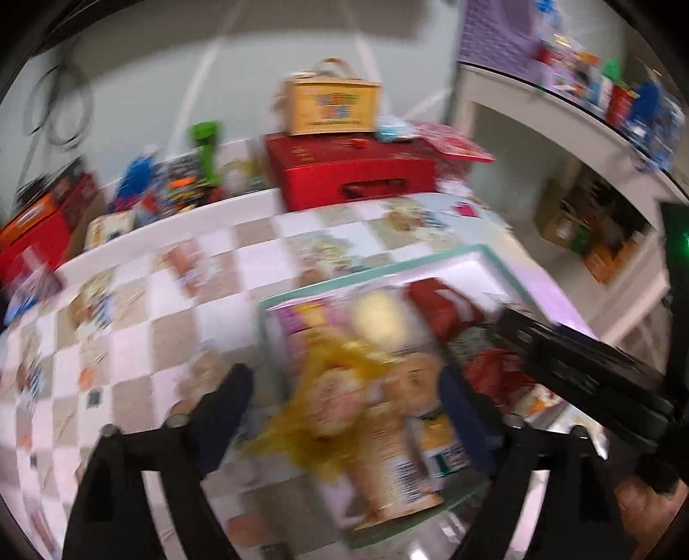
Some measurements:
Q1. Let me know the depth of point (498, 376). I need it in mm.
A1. 168 millimetres

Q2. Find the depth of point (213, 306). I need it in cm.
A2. 26.7 centimetres

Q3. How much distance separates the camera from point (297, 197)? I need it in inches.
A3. 16.8 inches

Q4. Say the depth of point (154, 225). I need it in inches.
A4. 11.8 inches

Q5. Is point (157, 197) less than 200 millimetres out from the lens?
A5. no

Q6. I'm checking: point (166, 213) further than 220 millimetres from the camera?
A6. yes

